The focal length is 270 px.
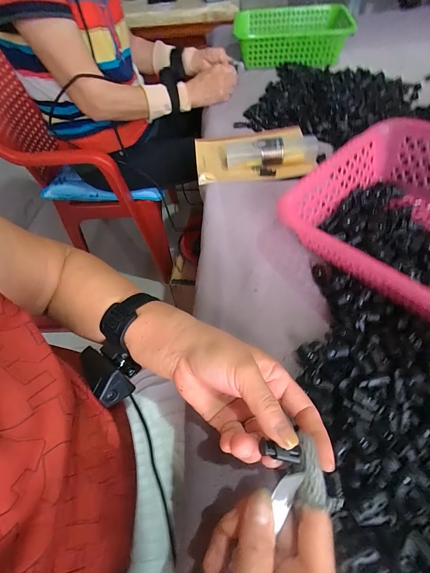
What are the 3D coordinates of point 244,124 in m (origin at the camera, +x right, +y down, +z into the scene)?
(0.065, -0.352, 0.588)

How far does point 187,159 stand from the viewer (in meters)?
0.705

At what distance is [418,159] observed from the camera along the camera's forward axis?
35.2cm

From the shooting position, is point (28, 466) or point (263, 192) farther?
point (263, 192)

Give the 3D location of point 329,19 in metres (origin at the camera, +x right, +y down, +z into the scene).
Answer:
(0.320, -0.748, 0.756)

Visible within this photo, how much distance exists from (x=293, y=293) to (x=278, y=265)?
0.044m

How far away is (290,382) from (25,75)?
2.499 ft

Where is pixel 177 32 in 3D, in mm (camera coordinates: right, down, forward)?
(-182, -1218, 1286)

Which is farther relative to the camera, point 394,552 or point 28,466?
point 394,552

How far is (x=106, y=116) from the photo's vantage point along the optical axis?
0.572m

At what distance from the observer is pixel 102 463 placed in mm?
232

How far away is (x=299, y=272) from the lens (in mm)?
358

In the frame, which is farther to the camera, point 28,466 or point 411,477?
point 411,477

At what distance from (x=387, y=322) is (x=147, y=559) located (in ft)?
1.060

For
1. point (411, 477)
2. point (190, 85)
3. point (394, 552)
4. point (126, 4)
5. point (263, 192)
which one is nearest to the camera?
point (394, 552)

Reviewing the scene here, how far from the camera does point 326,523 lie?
0.175 meters

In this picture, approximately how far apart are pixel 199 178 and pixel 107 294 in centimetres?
27.9

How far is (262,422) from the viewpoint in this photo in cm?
19.1

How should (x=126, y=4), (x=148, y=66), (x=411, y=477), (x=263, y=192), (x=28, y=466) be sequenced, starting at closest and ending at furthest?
(x=28, y=466), (x=411, y=477), (x=263, y=192), (x=148, y=66), (x=126, y=4)

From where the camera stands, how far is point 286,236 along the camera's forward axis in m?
0.384

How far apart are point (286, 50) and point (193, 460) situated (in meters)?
0.886

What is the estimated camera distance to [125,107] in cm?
55.8

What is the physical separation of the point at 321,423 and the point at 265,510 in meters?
0.074
